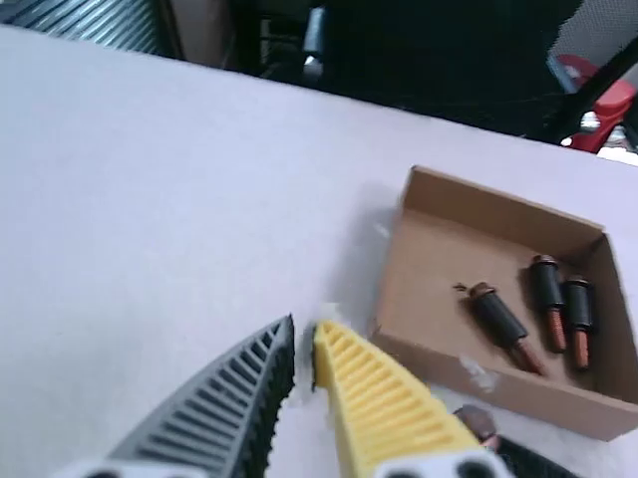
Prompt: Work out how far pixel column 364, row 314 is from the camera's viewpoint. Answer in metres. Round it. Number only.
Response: 0.31

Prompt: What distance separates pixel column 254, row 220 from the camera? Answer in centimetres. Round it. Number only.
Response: 36

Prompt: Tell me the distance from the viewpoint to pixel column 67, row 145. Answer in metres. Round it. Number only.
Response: 0.39

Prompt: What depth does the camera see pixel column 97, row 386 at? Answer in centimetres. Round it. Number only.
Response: 25

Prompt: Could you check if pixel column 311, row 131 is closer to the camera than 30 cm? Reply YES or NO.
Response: NO.

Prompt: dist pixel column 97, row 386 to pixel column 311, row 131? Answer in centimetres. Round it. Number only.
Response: 30

